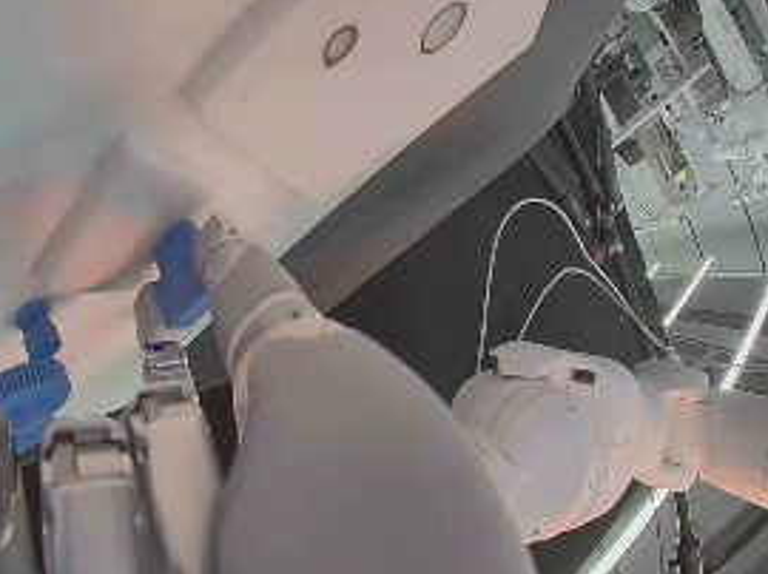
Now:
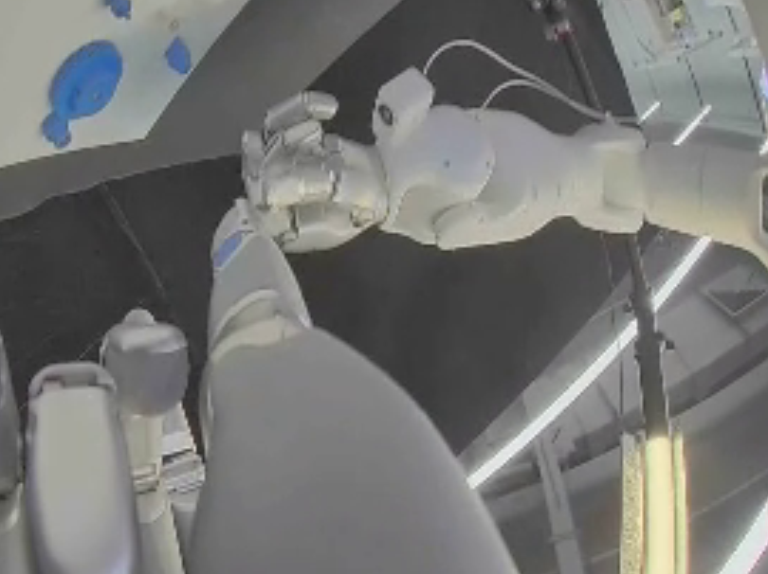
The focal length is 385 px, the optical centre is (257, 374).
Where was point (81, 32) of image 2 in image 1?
out of view
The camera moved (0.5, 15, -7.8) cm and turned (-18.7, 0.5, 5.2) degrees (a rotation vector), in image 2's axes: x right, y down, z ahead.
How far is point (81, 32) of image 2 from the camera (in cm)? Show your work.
In image 1: out of view, so can't triangulate
Depth by eye ~ 20.8 cm
